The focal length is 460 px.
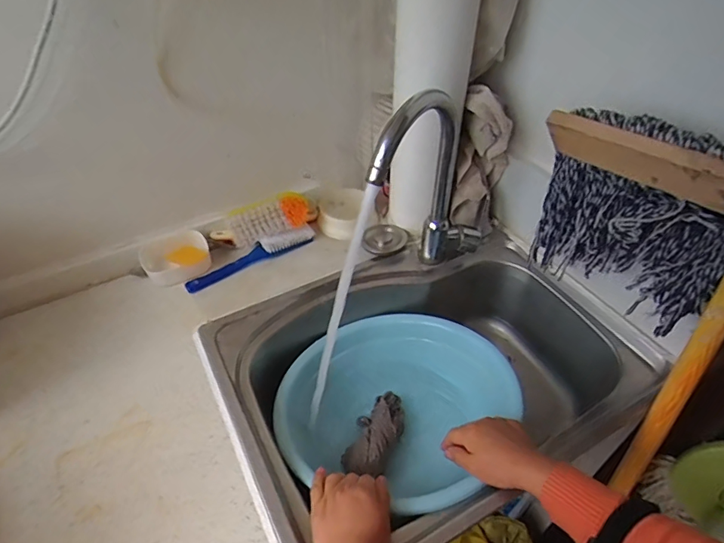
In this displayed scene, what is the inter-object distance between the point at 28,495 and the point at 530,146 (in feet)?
2.676

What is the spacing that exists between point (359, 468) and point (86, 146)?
0.613 m

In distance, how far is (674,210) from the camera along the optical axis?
485 millimetres

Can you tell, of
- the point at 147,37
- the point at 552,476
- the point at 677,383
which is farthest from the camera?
the point at 147,37

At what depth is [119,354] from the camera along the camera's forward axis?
26.17 inches

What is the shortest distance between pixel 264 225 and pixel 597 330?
0.559 m

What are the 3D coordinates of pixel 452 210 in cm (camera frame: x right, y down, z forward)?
(16.3, -11.0, 83.0)

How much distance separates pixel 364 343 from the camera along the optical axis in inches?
30.77

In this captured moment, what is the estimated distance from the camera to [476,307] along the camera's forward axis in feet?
2.873

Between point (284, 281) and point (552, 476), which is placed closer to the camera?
point (552, 476)

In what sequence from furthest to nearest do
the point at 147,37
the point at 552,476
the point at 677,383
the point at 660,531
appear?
the point at 147,37 → the point at 677,383 → the point at 552,476 → the point at 660,531

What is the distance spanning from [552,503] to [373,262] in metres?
0.447

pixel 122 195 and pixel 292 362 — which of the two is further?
pixel 122 195

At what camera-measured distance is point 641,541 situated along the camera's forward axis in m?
0.394

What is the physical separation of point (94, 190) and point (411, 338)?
0.565 metres

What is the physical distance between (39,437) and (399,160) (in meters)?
0.635

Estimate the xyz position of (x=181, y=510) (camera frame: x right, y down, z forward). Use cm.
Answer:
(-20.3, 26.9, 51.0)

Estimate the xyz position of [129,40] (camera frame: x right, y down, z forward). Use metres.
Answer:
(-0.299, -0.297, 0.600)

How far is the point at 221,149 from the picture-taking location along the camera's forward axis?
0.763 metres

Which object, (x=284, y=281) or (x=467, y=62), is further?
(x=284, y=281)

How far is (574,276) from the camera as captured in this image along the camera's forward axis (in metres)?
0.732

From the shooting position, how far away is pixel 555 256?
652 millimetres

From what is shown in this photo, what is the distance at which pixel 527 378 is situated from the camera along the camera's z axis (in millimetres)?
797
